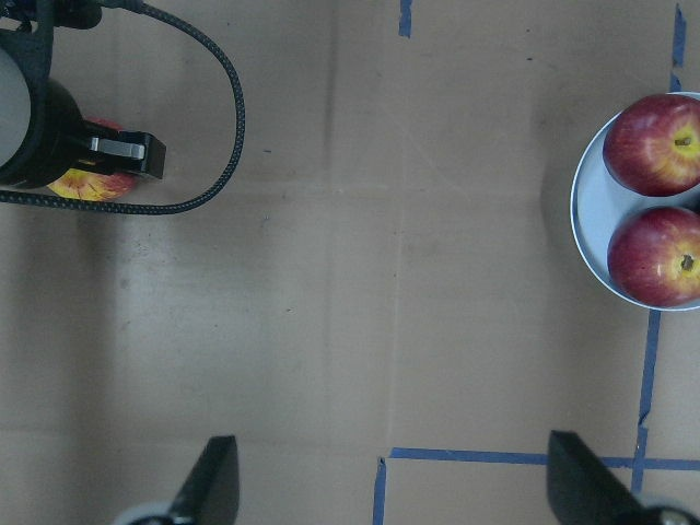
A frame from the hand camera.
**Question:** Advance the TCP 0.1 m along its approach direction: would it remain short of the plate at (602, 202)? Answer yes or no.
**Answer:** yes

**Question:** Would you say the plate is left or right of the gripper?
**Answer:** right

